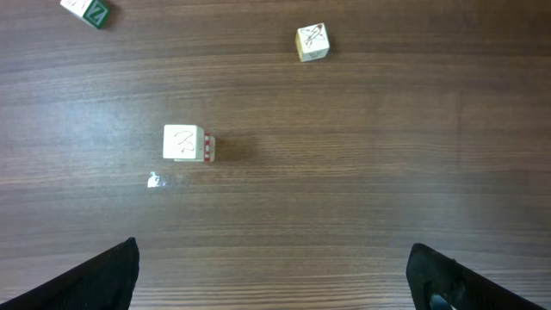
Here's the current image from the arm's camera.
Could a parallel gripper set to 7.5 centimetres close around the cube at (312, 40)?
Yes.
